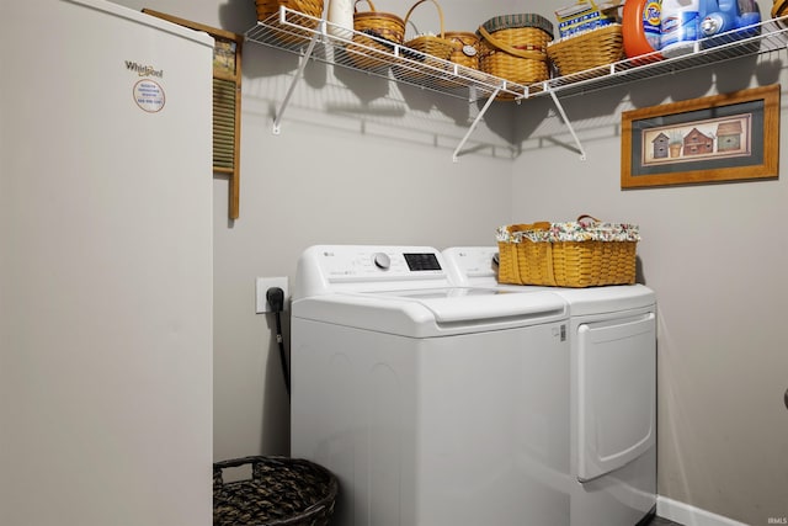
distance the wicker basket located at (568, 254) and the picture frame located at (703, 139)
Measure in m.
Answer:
~0.59 m
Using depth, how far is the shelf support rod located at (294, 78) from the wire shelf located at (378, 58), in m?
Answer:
~0.30 m
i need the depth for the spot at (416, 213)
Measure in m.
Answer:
~2.39 m
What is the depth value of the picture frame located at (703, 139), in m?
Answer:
~2.17 m
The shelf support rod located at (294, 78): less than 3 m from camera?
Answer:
Yes
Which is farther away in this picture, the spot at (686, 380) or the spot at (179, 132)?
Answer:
The spot at (686, 380)
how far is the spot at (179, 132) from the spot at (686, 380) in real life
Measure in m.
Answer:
~1.70 m
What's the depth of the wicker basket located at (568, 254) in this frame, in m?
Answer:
~2.03 m
